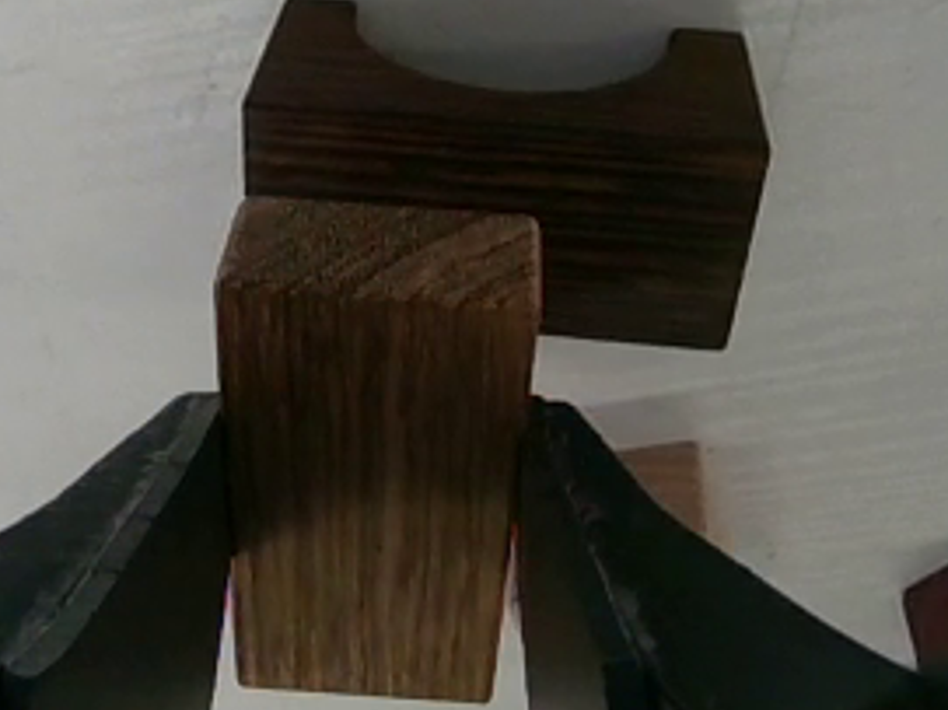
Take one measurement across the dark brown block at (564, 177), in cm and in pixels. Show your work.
Physical span ~ 5.9 cm
Edge pixels: (245, 151), (761, 194)
Span in the image = sqrt((761 - 245)**2 + (194 - 151)**2) = 518 px
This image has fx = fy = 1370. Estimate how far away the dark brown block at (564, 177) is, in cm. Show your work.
Depth = focal length * physical span / span in the image = 1370 * 5.9 / 518 = 15.6 cm
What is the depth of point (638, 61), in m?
0.179
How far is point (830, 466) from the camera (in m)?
0.217
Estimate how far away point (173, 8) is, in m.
0.181
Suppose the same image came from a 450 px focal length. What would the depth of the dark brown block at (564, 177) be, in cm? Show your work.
Depth = focal length * physical span / span in the image = 450 * 5.9 / 518 = 5.1 cm
